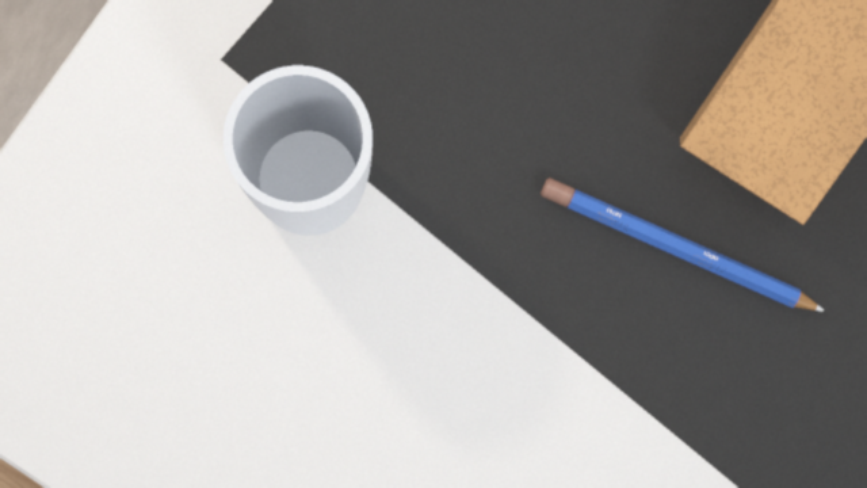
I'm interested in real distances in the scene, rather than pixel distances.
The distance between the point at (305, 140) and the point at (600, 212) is 149 mm.
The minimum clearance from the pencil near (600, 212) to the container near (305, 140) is 86 mm.
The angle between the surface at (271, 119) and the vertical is 3°.
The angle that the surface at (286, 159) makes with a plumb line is 90°.
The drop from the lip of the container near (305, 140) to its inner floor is 94 mm.
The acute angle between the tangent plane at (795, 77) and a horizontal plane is 22°.
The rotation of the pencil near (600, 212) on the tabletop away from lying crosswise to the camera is 24°.
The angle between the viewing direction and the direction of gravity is 8°.
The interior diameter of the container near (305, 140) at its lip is 55 mm.
